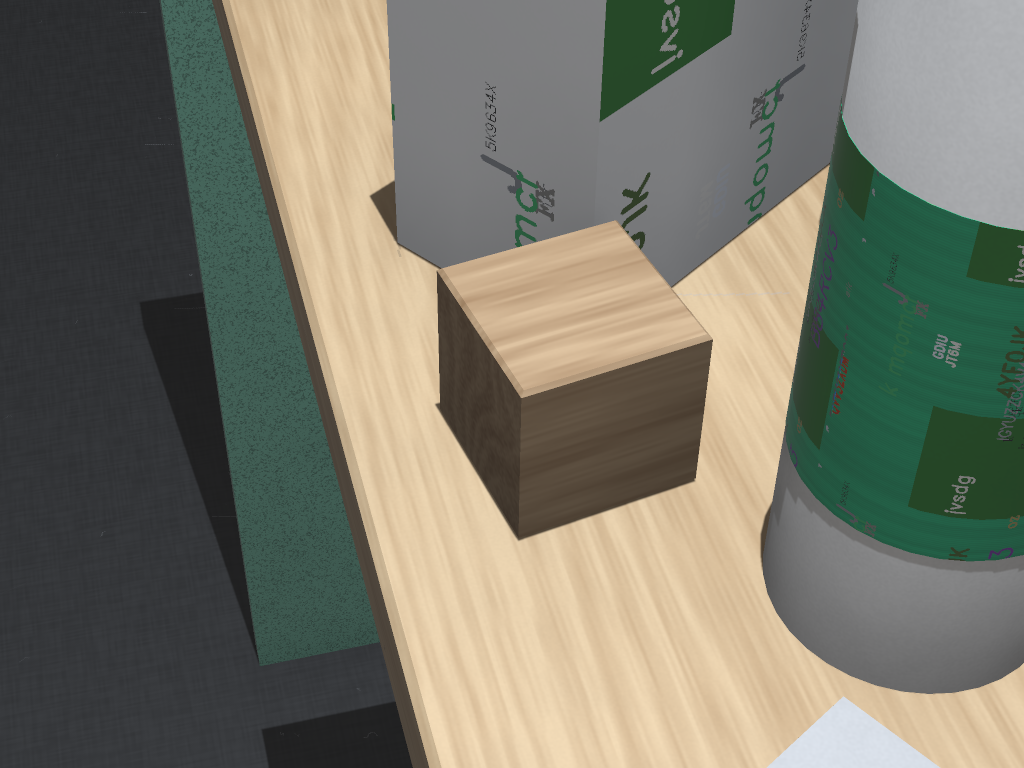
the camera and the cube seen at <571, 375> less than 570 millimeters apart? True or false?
True
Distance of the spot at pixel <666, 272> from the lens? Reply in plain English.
It's about 416 millimeters away.
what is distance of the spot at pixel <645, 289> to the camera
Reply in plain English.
It's roughly 355 millimeters from the lens.
